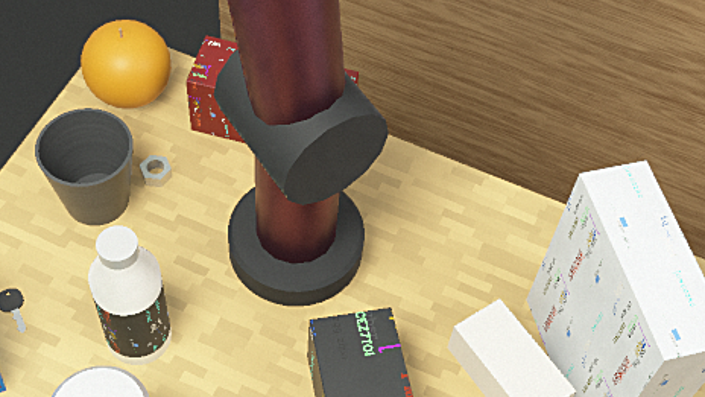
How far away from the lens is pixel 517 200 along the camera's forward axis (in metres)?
1.010

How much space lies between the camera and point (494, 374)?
2.833ft

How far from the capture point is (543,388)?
33.84 inches

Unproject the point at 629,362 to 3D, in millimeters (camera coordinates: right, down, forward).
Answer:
(197, 117, 762)

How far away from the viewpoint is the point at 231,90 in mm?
782

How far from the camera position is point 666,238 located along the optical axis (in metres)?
0.760

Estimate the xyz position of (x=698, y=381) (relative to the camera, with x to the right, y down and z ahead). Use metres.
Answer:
(0.247, 0.130, 0.765)

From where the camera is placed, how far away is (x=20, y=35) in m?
2.291

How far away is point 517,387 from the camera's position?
859mm

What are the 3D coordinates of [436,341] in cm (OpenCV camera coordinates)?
(7.3, 12.3, 92.4)

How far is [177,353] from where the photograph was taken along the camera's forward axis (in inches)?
35.52

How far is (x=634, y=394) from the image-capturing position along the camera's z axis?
0.764m
